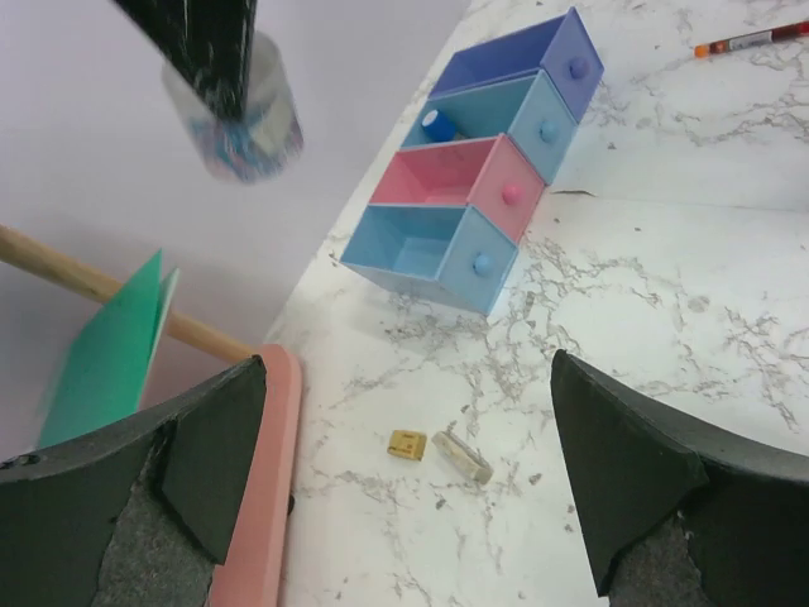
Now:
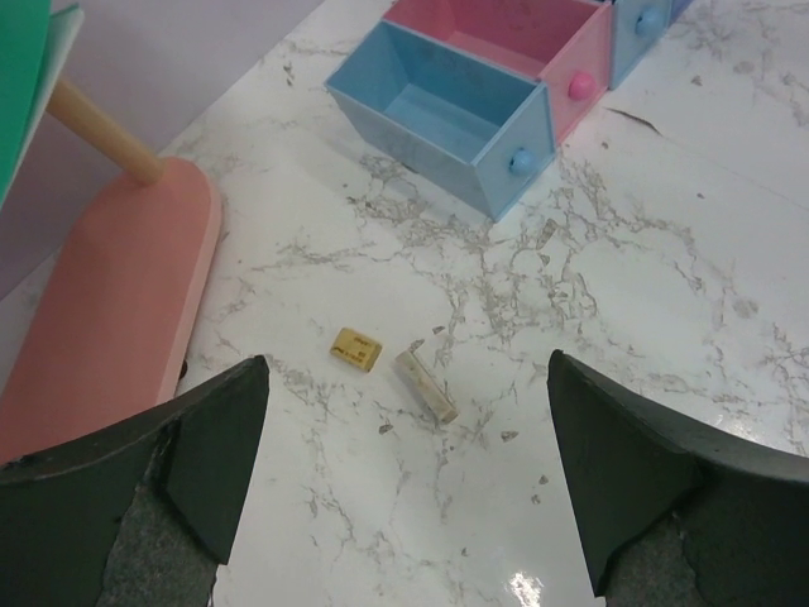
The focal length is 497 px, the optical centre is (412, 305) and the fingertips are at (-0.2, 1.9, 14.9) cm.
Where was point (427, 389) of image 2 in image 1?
[458, 457]
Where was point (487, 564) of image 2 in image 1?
[541, 601]
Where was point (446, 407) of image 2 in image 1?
[474, 467]
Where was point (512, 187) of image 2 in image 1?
[490, 281]
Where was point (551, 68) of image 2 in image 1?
[475, 192]
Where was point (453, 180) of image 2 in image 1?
[444, 293]
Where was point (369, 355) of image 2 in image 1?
[416, 446]
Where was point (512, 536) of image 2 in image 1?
[556, 570]
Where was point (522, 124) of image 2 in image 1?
[468, 237]
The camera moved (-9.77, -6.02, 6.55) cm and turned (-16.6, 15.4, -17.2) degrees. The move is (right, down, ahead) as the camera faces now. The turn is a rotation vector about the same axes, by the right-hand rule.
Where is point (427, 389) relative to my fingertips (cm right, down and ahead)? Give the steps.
In image 1: (458, 457)
Lens distortion: small
Corrected for the turn = (458, 457) rotated by (16.6, -15.4, 17.2) degrees = (300, 298)
Shift in x = 300 - 427 = -127 px
Pixels from centre = 300 - 412 = -112 px
Depth = (focal length · move right - pixels from centre · move ahead) / shift = (497 · (-9.77) - (-112) · 6.55) / (-127) = (-4855.69 - (-733.6)) / (-127) = -4122.09 / (-127) = 32.5 cm
Right of the camera = (x - centre x) · depth / focal length = (427 - 412) · 32.5 / 497 = 1.0 cm
Down from the camera = (y - centre y) · depth / focal length = (389 - 305) · 32.5 / 497 = 5.5 cm
Offset = (right, down, depth) - fingertips = (1.0, 5.5, 32.5) - (-0.2, 1.9, 14.9) = (1.2, 3.6, 17.6) cm
Between the fingers? no
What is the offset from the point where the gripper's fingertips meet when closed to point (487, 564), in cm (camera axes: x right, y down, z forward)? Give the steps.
In image 1: (541, 601)
Lens distortion: small
Corrected for the turn = (541, 601) rotated by (16.6, -15.4, 17.2) degrees = (338, 432)
Shift in x = 338 - 487 = -149 px
Pixels from centre = 338 - 412 = -74 px
Depth = (focal length · move right - pixels from centre · move ahead) / shift = (497 · (-9.77) - (-74) · 6.55) / (-149) = (-4855.69 - (-484.7)) / (-149) = -4370.99 / (-149) = 29.3 cm
Right of the camera ≈ 4.5 cm
Down from the camera ≈ 15.4 cm
Offset = (right, down, depth) - fingertips = (4.5, 15.4, 29.3) - (-0.2, 1.9, 14.9) = (4.7, 13.5, 14.4) cm
Between the fingers? no
